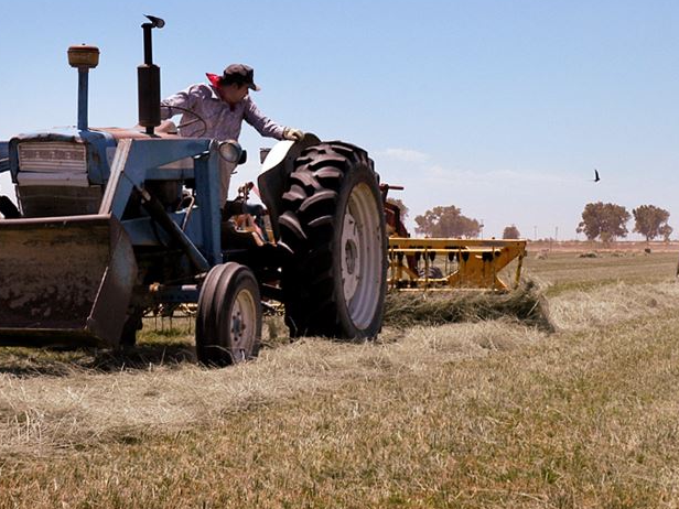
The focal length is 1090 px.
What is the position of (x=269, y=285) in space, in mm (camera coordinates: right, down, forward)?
(-501, 225, 7876)

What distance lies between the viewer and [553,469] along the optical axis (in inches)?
147

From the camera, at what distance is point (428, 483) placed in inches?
141

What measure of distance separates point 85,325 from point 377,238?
3600mm

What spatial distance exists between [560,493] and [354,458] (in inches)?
31.4

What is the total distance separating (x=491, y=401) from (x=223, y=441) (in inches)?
55.7

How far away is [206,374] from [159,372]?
1.05 ft

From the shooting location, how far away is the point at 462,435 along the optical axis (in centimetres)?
428

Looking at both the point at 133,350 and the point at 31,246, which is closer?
the point at 31,246

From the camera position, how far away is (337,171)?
746 cm

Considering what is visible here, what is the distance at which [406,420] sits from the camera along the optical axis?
461 centimetres

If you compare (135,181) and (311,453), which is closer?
(311,453)

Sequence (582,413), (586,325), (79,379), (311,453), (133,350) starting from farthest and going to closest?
(586,325)
(133,350)
(79,379)
(582,413)
(311,453)

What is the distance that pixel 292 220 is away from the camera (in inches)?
284

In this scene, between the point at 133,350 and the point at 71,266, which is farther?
the point at 133,350

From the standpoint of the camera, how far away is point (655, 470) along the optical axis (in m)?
3.73

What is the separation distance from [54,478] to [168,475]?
0.37 meters

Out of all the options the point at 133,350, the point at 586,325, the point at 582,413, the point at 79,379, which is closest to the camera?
the point at 582,413

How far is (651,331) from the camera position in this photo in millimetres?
8645

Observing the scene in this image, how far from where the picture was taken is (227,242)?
737cm

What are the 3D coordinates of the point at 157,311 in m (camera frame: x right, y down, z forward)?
(-1.14, 0.36, 6.90)

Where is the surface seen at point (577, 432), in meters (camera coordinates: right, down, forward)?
(0.95, 0.71, 4.34)

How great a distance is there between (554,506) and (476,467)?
52 centimetres
